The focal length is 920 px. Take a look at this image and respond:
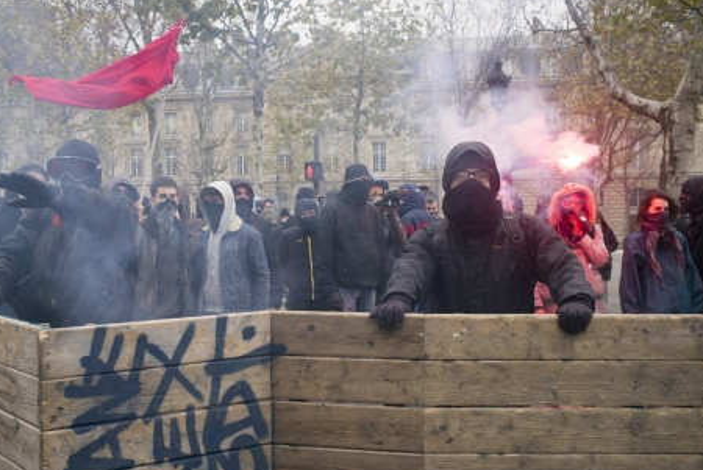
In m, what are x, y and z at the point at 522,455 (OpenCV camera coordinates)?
(0.62, 0.79, 3.35)

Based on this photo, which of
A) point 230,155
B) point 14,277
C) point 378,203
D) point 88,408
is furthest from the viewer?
point 230,155

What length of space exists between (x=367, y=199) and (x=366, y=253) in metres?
0.53

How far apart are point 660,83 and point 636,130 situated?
10.9 m

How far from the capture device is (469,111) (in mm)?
33600

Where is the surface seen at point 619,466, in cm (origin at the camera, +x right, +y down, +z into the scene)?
(96, 83, 335)

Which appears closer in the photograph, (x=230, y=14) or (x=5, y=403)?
(x=5, y=403)

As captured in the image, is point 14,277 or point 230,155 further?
point 230,155

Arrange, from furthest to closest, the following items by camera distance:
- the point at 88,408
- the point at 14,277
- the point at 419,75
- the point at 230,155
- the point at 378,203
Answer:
1. the point at 230,155
2. the point at 419,75
3. the point at 378,203
4. the point at 14,277
5. the point at 88,408

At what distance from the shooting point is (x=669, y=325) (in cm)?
328

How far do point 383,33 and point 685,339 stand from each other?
27.9 m

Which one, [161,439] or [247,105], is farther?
[247,105]

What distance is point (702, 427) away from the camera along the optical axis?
334cm

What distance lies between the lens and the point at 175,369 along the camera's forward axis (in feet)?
10.8

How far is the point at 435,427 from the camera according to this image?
3.33 meters

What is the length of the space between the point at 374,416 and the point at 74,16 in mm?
23726

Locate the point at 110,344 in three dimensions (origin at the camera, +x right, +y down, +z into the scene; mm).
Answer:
(-836, 379, 3152)

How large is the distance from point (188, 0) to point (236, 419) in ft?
44.3

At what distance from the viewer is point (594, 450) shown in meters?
3.34

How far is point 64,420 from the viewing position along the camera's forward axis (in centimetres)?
305

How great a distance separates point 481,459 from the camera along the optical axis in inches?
132

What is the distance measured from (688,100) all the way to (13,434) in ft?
47.1

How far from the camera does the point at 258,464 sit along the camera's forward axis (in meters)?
3.53
